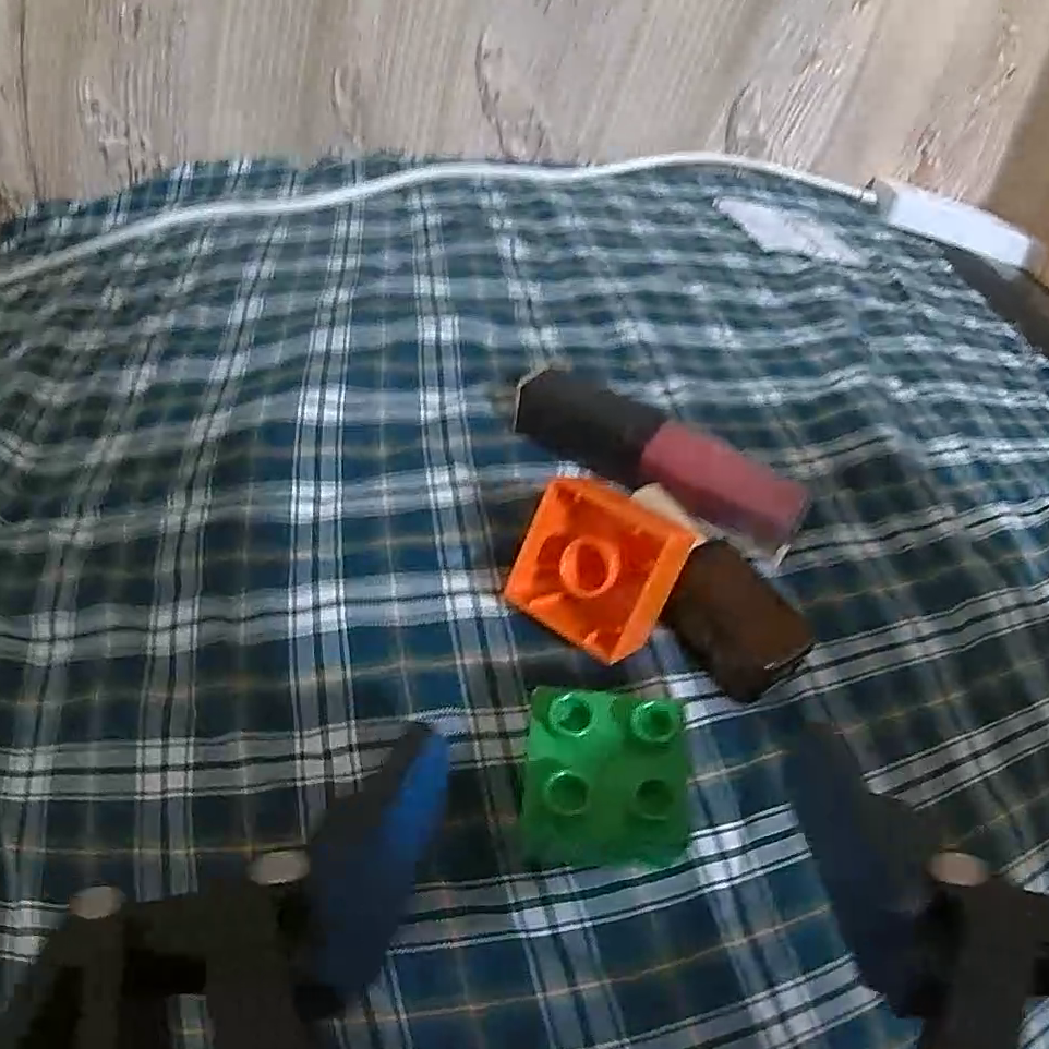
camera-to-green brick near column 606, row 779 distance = 4.6 inches
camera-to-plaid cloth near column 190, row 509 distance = 6.3 inches
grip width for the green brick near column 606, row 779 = 1.2 inches
